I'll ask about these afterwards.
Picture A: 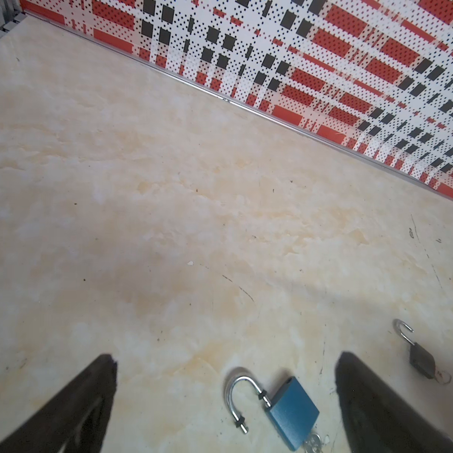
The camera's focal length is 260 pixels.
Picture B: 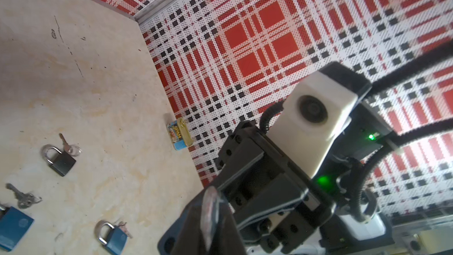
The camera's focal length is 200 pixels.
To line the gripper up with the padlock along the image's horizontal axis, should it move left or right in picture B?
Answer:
left
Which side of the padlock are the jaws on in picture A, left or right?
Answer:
left
